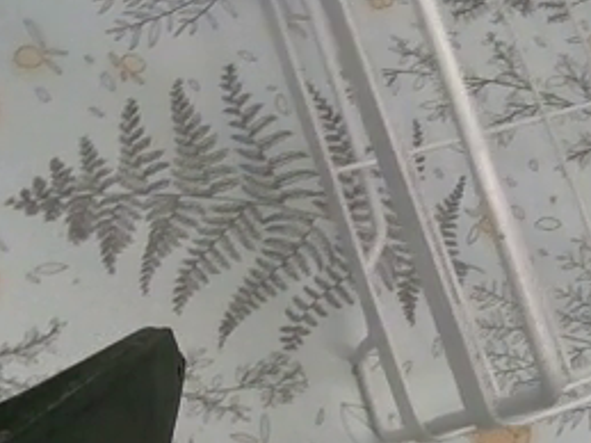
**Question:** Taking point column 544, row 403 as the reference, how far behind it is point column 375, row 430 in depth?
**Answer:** 12.6 centimeters

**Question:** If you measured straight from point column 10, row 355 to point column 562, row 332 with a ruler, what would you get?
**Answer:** 19.0 centimeters

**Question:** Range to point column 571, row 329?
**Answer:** 32.6 centimeters

